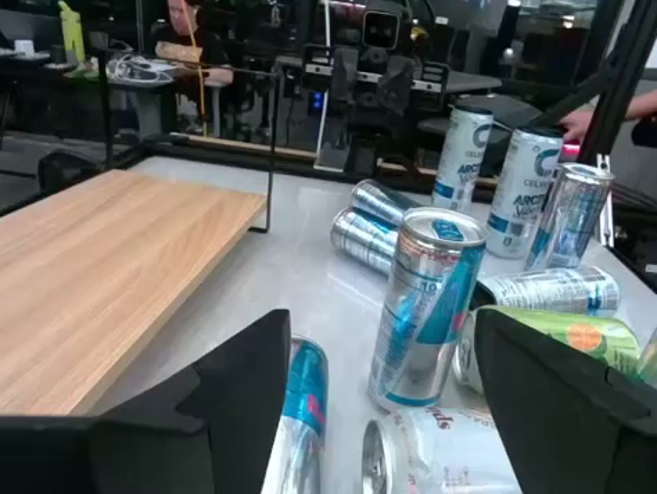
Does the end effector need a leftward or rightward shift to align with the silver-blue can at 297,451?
Left.
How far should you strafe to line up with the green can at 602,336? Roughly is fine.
Right by 18 centimetres.
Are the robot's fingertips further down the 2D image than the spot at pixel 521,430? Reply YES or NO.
NO.
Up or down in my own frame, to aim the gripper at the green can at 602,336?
Down.
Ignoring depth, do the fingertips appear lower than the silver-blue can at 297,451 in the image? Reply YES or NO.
NO.
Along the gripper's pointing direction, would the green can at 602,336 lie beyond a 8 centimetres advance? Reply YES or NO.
YES.
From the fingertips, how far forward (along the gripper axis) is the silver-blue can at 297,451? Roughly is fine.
8 centimetres.
